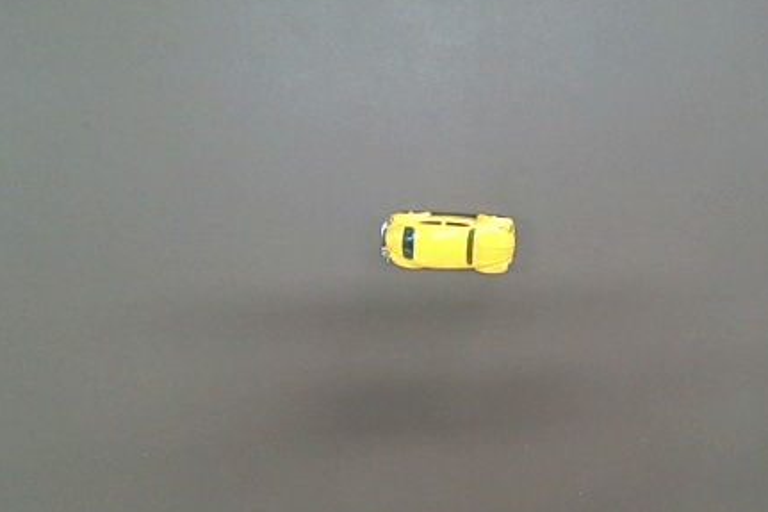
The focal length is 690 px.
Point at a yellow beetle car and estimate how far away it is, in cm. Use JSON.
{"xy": [417, 238], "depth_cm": 55.4}
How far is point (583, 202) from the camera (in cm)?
58.2
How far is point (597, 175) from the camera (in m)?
0.58
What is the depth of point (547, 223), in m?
0.58
